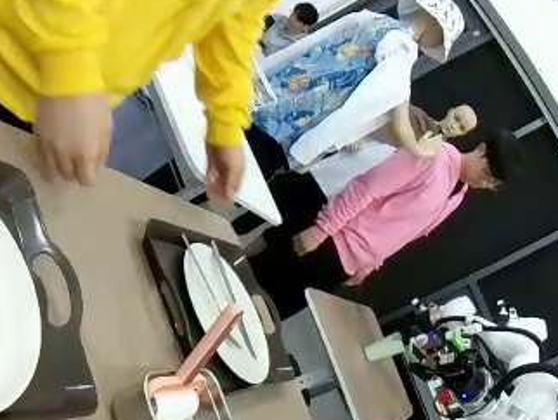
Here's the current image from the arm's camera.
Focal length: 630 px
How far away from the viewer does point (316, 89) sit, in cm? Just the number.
224.1

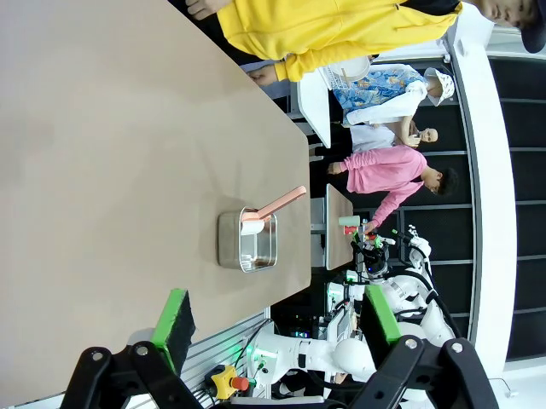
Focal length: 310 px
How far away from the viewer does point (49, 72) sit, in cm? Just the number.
25.8

